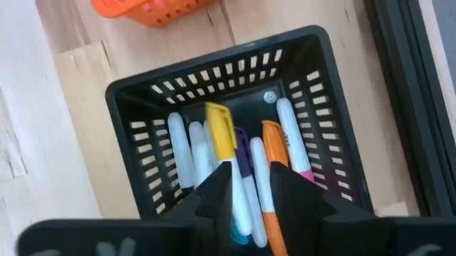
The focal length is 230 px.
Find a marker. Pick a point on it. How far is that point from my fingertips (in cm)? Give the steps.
Where the fingertips would meet: at (251, 168), depth ≈ 10.9 cm
Marker: at (219, 117), depth ≈ 14.4 cm
Forward = object depth - fingertip depth = 14.4 - 10.9 = 3.5 cm
Right of the fingertips ≈ -1.7 cm
Down from the fingertips ≈ -2.6 cm
Total distance = sqrt(forward^2 + right^2 + down^2) = sqrt(3.5^2 + (-1.7)^2 + (-2.6)^2) = 4.7 cm
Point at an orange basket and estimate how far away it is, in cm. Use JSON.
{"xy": [152, 13], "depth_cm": 13.1}
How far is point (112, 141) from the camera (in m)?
0.168
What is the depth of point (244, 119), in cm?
16.1
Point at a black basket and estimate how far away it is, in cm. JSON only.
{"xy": [282, 64], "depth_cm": 13.5}
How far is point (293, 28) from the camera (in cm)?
16.3
